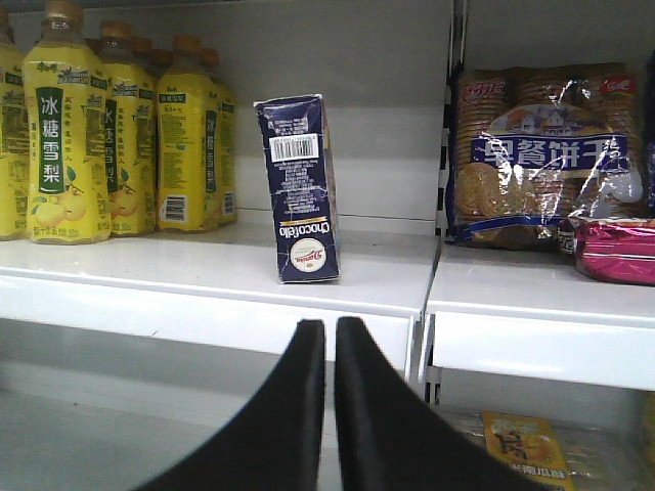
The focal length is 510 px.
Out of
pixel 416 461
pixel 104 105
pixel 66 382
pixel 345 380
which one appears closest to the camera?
pixel 416 461

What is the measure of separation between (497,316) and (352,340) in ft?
0.60

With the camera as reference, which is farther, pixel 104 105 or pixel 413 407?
pixel 104 105

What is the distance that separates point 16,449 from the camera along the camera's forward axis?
659 mm

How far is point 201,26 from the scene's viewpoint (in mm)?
650

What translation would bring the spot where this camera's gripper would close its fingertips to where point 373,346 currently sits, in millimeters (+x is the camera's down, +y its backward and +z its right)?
(-7, 21, 9)

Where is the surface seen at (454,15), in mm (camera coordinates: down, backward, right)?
(-238, -569, 142)

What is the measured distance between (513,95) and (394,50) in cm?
15.9

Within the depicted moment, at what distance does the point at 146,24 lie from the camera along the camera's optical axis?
0.67m

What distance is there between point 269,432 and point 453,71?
1.775ft

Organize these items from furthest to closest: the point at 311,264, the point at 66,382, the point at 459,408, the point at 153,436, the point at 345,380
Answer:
the point at 66,382
the point at 153,436
the point at 459,408
the point at 311,264
the point at 345,380

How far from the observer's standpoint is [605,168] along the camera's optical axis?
47.0 centimetres

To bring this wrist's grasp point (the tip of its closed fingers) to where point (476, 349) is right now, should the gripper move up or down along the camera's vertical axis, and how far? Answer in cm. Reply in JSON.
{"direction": "down", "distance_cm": 3.1}

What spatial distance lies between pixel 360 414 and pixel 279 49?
24.00 inches

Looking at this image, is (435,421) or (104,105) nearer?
(435,421)

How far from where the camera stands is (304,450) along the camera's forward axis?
0.07 metres

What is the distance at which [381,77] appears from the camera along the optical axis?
1.985 ft

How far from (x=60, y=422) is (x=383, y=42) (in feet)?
2.22

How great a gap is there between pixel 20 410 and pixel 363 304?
27.12 inches

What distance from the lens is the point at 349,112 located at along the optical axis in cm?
62.0

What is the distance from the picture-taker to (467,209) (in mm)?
509

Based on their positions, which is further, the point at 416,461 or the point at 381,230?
the point at 381,230

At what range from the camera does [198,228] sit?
560 mm

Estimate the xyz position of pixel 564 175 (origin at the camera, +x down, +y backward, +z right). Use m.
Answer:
(-0.051, -0.482, 0.224)

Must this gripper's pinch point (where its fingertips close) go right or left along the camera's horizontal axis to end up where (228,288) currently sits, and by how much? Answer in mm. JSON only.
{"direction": "left", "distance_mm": 62}

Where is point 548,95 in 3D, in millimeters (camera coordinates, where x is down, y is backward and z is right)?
(-130, -496, 215)

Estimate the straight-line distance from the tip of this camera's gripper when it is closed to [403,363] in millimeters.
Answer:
169
